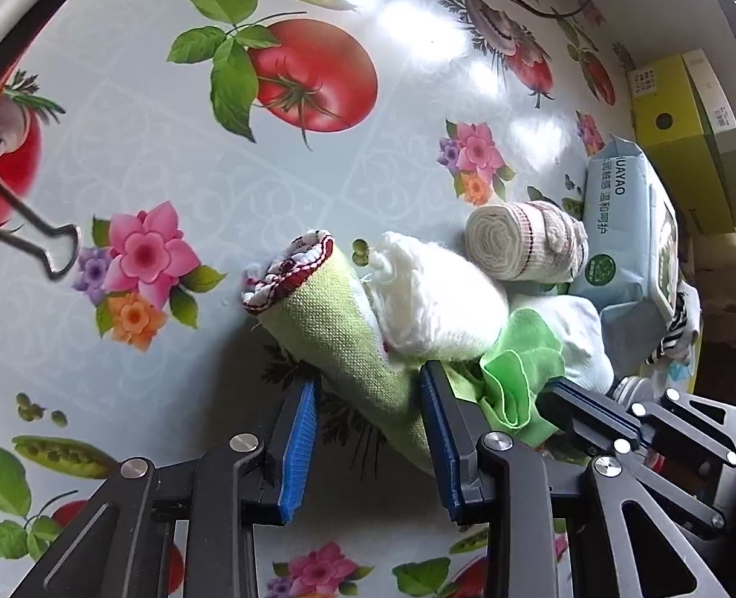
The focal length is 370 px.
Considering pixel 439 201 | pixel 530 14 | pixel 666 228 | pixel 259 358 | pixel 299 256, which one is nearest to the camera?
pixel 299 256

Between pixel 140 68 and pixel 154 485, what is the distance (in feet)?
0.520

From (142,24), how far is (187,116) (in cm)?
5.9

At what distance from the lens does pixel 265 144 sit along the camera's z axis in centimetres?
14.6

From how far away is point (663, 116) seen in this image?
305mm

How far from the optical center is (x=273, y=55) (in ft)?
0.472

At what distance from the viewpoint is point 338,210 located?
16.2 centimetres

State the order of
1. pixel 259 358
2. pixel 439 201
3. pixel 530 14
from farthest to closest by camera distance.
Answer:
pixel 530 14
pixel 439 201
pixel 259 358

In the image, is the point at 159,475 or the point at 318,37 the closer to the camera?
the point at 159,475

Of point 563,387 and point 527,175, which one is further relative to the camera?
point 527,175

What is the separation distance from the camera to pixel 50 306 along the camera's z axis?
0.349 feet

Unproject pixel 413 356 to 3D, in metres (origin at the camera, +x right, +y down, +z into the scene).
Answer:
(0.015, 0.019, 0.119)

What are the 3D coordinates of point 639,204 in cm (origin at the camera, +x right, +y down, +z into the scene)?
(19.6, -6.5, 20.9)

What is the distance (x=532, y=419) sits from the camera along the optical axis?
16.4 centimetres

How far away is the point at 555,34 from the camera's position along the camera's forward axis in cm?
26.3

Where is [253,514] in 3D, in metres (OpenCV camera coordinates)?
(-0.023, 0.045, 0.065)

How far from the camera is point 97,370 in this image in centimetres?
11.6

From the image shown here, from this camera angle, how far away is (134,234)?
123mm

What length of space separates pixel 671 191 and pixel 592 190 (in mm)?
291

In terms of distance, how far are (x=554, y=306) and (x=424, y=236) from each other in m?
0.083

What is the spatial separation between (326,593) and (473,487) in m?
0.163

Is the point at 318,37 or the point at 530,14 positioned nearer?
the point at 318,37

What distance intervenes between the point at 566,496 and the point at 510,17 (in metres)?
0.330
